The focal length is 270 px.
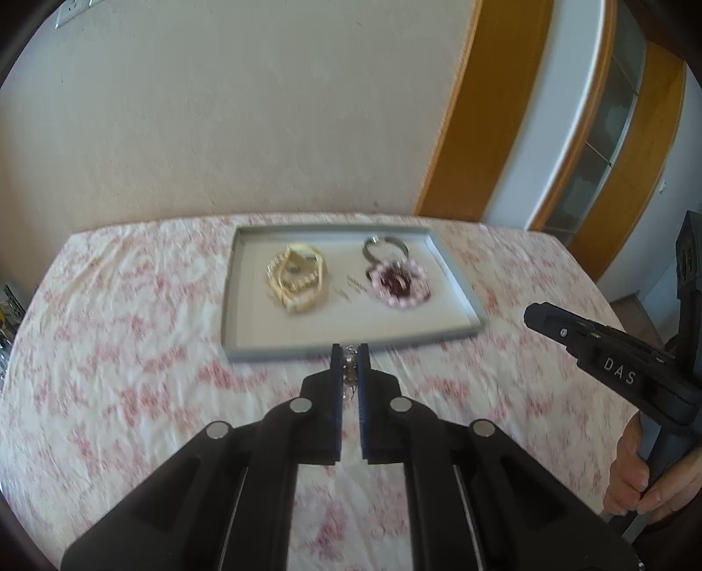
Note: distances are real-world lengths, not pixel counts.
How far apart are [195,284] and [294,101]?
283 mm

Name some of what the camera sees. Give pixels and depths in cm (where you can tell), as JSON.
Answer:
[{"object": "pink bead bracelet", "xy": [399, 286]}, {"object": "grey tray", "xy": [461, 281], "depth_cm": 34.8}, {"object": "silver bangle", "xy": [385, 248]}, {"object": "silvery beaded chain", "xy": [350, 374]}]

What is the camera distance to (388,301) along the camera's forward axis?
32.0cm

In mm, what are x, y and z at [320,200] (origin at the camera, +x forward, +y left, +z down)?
(449, 52, -148)

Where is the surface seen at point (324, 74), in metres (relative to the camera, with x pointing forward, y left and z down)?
(0.288, 0.035, -0.294)

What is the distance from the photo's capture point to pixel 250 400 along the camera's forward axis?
0.218m

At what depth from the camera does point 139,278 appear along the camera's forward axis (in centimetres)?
28.3

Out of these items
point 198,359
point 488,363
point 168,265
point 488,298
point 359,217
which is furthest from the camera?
point 359,217

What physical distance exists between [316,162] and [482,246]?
1.091ft

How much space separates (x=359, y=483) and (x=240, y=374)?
0.487 ft

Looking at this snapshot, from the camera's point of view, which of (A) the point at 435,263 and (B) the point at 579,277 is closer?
(A) the point at 435,263

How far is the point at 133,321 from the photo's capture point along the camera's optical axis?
24.0 cm

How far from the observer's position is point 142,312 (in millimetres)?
250

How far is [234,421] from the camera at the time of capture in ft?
0.659

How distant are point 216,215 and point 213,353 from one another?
0.256 metres

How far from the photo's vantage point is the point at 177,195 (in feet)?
1.203

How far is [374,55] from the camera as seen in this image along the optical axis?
27.4 cm

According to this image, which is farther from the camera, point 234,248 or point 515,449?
point 234,248
